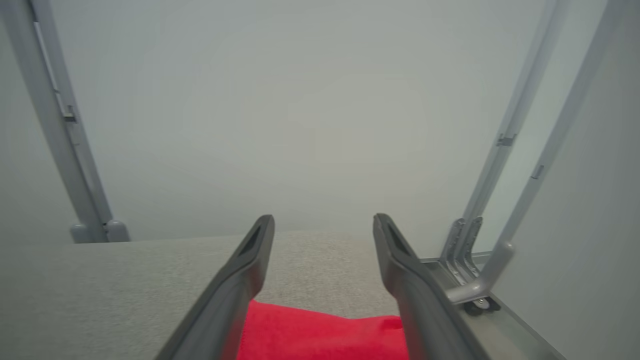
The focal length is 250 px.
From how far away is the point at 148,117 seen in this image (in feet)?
1.636

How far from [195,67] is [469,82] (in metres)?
0.615

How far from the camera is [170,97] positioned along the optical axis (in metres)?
0.490

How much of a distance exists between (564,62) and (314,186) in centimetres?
67.3

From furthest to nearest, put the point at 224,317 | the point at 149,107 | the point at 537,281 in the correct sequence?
the point at 537,281 → the point at 149,107 → the point at 224,317

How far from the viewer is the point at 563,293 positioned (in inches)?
20.18

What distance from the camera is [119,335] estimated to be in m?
0.211

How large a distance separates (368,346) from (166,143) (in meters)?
0.554

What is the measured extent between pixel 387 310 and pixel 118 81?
0.611m

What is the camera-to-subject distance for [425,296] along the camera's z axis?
2.69 inches

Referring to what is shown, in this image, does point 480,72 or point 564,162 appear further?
point 480,72

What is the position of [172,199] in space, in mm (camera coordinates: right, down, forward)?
(-354, -3, 589)

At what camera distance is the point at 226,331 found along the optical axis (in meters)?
0.064

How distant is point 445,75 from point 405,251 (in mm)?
632

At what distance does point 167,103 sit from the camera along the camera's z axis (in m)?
0.494

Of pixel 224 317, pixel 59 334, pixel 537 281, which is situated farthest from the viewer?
pixel 537 281

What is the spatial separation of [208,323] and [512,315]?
0.832m

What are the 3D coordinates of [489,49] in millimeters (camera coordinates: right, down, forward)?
(395, -351, 556)

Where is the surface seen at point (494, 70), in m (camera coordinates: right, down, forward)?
(0.425, -0.316, 0.581)

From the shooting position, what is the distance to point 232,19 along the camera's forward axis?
449 mm

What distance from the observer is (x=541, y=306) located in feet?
1.833

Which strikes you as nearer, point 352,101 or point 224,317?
point 224,317
